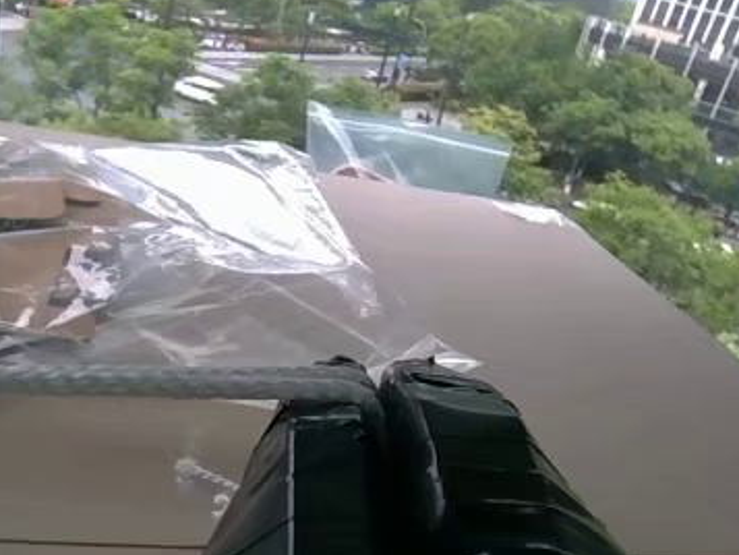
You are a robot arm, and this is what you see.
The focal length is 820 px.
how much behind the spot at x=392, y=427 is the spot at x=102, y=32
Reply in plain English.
Behind the spot at x=392, y=427, at a greater camera distance, sits the spot at x=102, y=32, by 915mm.
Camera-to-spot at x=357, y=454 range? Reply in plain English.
Measured from the camera, the spot at x=357, y=454 is 74mm away.
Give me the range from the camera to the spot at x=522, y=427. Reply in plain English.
Seen from the camera, the spot at x=522, y=427 lies at a depth of 77mm.
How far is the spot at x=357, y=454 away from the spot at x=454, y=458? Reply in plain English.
The Euclidean distance from the spot at x=357, y=454 to the spot at x=454, y=458 measures 9mm.
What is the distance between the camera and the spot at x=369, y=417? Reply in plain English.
The estimated depth of the spot at x=369, y=417 from the camera is 83mm.
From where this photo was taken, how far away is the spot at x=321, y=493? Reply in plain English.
From where the picture was taken, the spot at x=321, y=493 is about 67mm away.
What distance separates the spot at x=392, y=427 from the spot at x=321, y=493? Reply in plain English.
The segment joining the spot at x=392, y=427 and the spot at x=321, y=493 has a length of 15mm.
